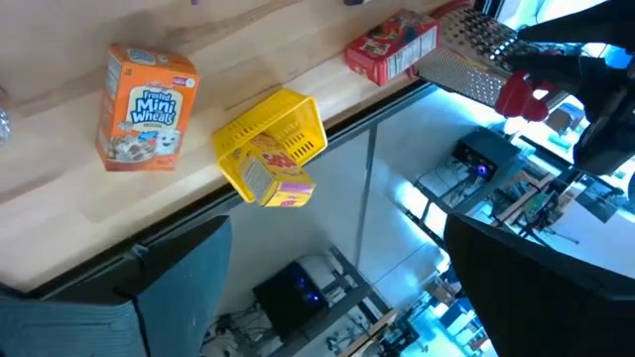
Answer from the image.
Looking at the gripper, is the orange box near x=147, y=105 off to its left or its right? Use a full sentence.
Compared with the jaws, the orange box is off to the left.
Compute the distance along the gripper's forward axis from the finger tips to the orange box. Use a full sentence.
The axial distance from the jaws to the orange box is 0.222 m.
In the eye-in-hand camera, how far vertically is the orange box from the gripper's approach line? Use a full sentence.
For the arm to point straight at the orange box, its up/down shift in the gripper's own frame is 0.009 m up.
